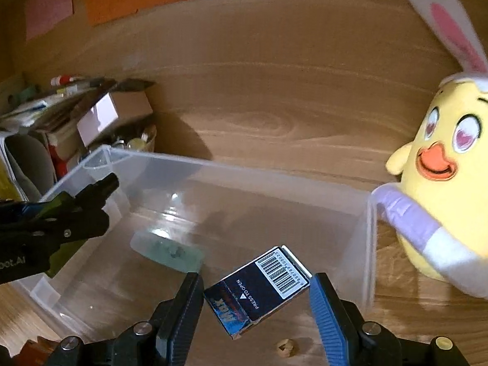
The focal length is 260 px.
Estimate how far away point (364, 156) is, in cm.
27.2
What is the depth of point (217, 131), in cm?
30.0
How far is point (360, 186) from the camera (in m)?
0.30
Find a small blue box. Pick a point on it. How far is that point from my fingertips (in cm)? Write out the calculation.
Where the fingertips would meet: at (256, 287), depth ≈ 12.9 cm
Small blue box: at (259, 293), depth ≈ 11.9 cm
Forward = object depth - fingertip depth = 11.9 - 12.9 = -1.0 cm
Right of the fingertips ≈ 0.1 cm
Down from the fingertips ≈ 0.0 cm
Total distance = √(forward² + right² + down²) = √((-1.0)² + 0.1² + 0.0²) = 1.0 cm
